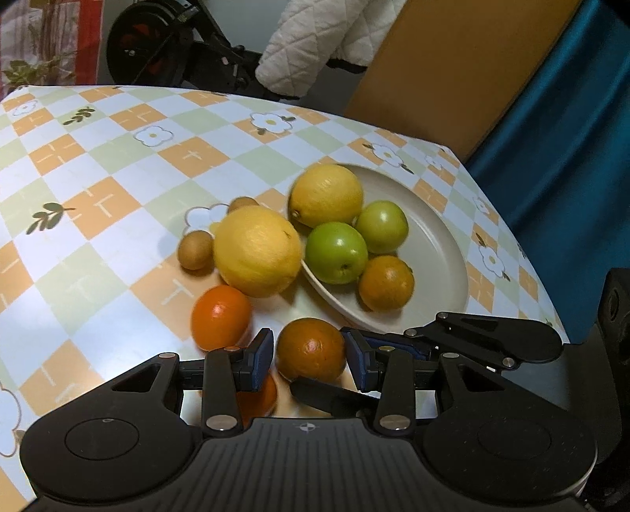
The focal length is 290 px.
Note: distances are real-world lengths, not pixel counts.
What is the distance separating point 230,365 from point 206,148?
10.15 inches

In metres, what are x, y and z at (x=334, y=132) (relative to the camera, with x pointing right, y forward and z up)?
(0.039, 0.398, 0.195)

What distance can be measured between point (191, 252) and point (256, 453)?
15.5 centimetres

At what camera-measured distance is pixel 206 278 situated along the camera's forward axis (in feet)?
0.66

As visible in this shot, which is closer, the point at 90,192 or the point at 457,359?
the point at 457,359

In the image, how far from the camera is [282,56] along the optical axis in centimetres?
61.6

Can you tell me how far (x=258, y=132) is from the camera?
330 mm

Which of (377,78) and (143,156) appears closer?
(143,156)

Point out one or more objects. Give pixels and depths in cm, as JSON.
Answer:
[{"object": "orange", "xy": [310, 351], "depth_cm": 14.7}, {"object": "plate", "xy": [441, 244], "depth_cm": 30.3}, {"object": "table", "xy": [99, 221], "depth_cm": 18.9}]

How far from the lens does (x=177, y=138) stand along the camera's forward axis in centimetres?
27.4

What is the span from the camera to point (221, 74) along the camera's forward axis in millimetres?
845

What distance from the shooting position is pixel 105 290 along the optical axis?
0.17 meters

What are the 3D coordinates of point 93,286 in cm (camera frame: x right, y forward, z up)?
(-14.6, 16.2, -1.4)

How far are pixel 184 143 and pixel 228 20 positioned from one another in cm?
116.2

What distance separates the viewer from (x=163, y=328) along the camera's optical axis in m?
0.17

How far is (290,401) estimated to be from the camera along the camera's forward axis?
174 millimetres

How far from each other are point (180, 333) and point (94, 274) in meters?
0.08

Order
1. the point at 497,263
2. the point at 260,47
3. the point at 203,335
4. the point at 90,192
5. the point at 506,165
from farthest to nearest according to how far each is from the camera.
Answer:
the point at 260,47, the point at 506,165, the point at 497,263, the point at 90,192, the point at 203,335
